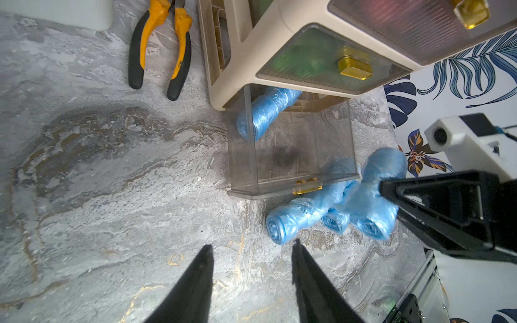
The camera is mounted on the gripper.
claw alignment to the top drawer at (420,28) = 117 mm to the right, then 105 mm up
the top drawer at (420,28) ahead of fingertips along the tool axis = 89 mm
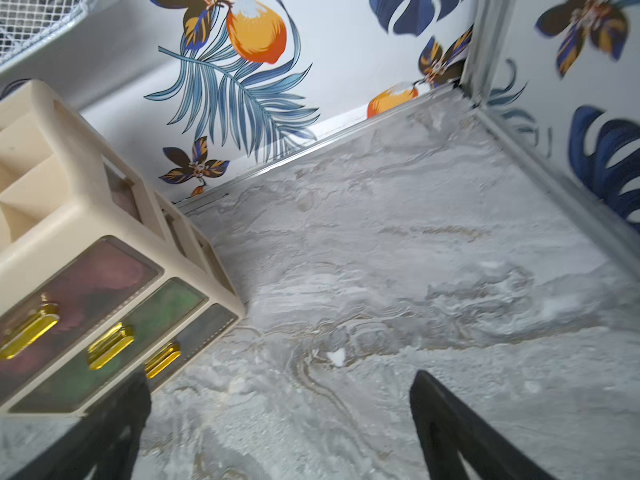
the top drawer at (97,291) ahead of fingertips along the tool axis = 122 mm
